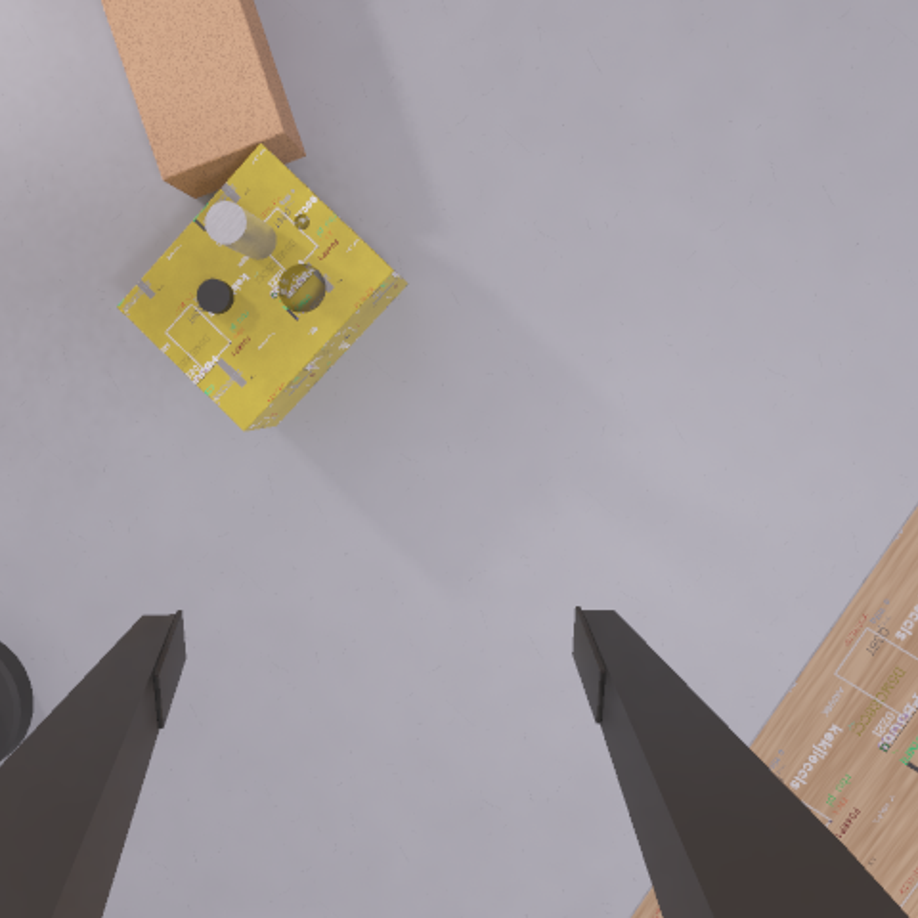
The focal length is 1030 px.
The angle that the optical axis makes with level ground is 85°.
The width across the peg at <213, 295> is 0.7 in.
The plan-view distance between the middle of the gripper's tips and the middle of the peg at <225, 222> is 6.3 in.
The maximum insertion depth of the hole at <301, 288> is 1.0 in.
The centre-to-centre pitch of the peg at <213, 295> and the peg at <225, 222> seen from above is 1.4 in.
